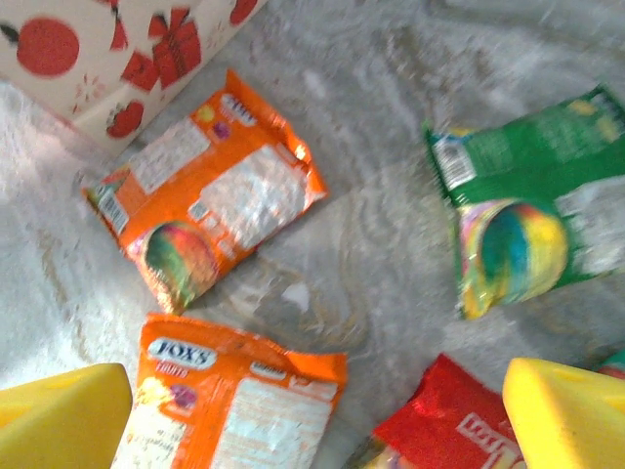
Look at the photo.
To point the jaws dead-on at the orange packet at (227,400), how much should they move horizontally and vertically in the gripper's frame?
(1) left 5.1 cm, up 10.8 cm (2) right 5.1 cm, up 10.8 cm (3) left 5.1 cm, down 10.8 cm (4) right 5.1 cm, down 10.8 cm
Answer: 3
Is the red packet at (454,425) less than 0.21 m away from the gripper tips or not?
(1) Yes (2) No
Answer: 1
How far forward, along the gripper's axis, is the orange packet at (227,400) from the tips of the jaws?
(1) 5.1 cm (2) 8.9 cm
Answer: 2
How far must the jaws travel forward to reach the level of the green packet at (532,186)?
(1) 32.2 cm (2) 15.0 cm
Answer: 2
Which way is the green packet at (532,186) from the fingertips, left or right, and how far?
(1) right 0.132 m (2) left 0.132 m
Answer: 1
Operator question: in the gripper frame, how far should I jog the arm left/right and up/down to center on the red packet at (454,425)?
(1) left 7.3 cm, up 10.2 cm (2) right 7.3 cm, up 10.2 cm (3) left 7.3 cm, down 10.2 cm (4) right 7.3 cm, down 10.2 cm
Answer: 4
